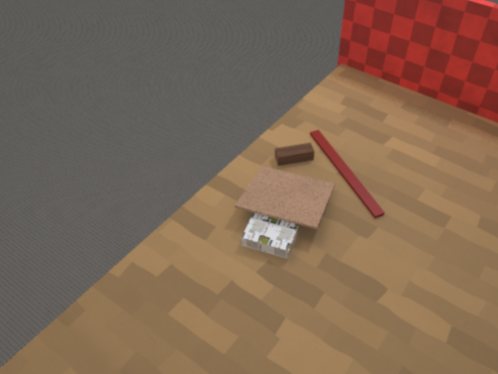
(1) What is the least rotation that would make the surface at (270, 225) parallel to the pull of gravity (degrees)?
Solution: 90°
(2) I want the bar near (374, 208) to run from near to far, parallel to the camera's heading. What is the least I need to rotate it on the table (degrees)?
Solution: 20°
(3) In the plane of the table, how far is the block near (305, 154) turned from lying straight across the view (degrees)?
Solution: 11°
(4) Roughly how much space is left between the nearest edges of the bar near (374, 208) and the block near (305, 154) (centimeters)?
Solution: 2.6 cm
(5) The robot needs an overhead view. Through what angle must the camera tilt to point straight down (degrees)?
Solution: 43°
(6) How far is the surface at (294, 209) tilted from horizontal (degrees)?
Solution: 13°
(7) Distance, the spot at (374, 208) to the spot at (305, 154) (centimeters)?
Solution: 19.6 cm
